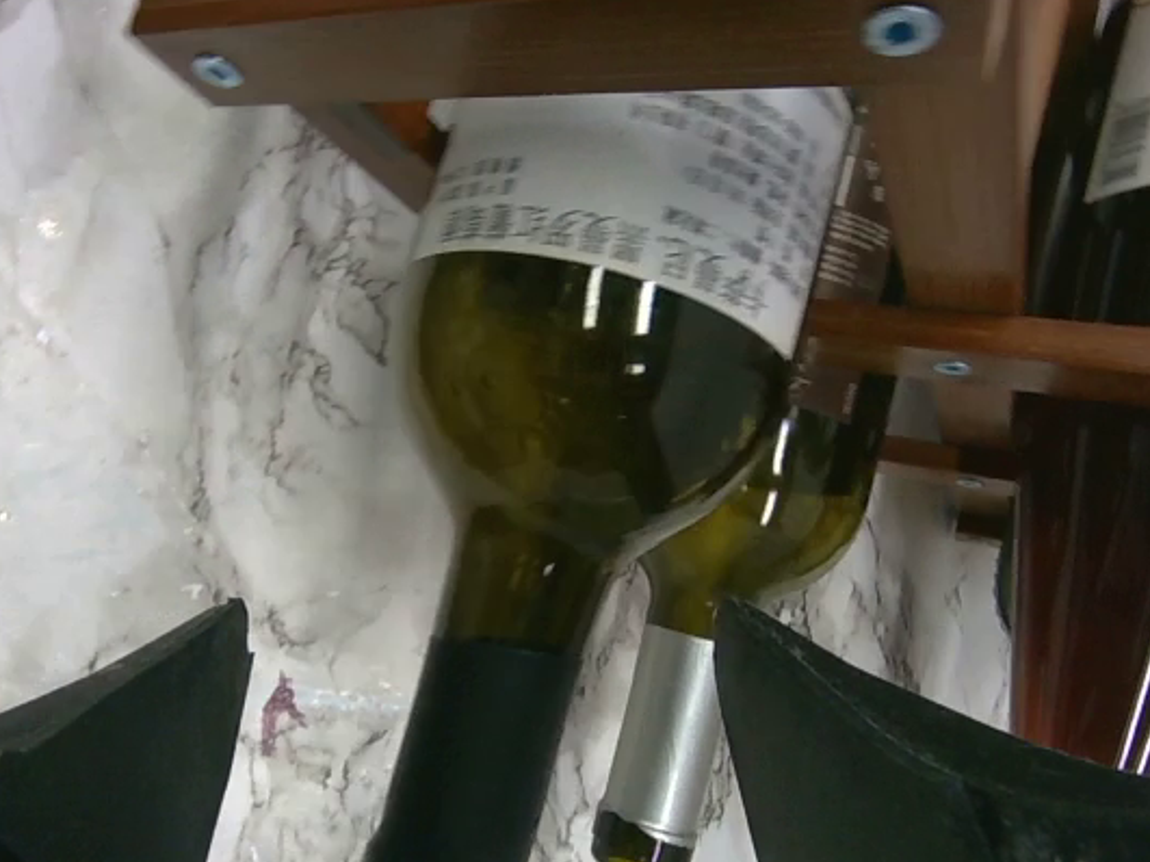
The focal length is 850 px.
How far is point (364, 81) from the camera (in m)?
0.129
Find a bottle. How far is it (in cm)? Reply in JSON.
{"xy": [618, 245], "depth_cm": 12.5}
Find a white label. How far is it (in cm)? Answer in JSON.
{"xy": [685, 191], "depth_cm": 12.6}
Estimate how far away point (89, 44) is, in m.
0.274
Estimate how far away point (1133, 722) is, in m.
0.188
